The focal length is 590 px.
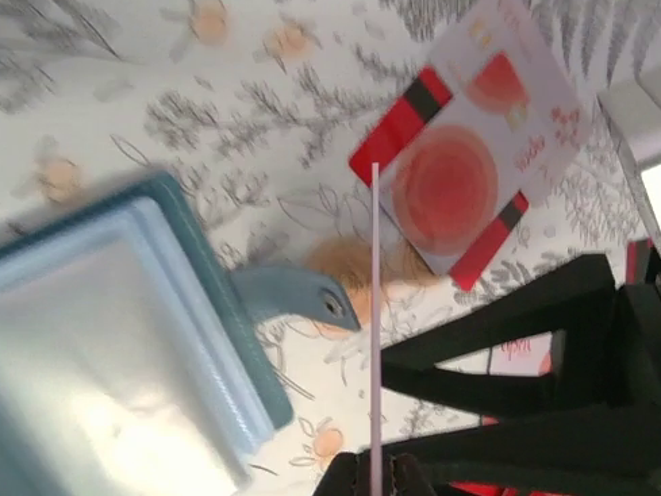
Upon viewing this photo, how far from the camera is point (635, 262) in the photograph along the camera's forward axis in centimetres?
31.2

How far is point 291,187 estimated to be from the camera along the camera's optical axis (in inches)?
8.46

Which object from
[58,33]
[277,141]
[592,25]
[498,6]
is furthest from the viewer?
[592,25]

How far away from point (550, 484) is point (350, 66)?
0.517 ft

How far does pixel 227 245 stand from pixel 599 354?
0.420 feet

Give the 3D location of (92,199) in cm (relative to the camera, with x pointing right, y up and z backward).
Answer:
(-7.3, 1.5, -18.6)

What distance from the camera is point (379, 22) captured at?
0.222 meters

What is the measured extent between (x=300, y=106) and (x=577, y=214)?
0.157 meters

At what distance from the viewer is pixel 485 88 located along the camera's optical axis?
9.68 inches

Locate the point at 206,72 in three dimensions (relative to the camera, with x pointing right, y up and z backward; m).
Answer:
(-0.040, 0.057, -0.196)

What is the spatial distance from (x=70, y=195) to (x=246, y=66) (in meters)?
0.070

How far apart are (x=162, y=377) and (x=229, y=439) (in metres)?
0.036

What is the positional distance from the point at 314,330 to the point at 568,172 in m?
0.149

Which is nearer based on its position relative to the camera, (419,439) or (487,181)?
(419,439)

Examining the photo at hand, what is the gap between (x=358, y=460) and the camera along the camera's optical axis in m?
0.087

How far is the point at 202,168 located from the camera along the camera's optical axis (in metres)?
0.200

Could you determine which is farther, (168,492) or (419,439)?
(168,492)

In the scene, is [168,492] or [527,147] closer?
[168,492]

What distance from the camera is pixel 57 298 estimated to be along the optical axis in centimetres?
17.2

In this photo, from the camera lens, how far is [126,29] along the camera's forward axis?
7.23 inches

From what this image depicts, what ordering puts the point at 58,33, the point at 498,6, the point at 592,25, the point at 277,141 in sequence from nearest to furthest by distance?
the point at 58,33, the point at 277,141, the point at 498,6, the point at 592,25

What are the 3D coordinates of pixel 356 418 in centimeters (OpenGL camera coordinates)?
(1.1, -7.1, -24.2)

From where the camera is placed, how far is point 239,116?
0.667 ft
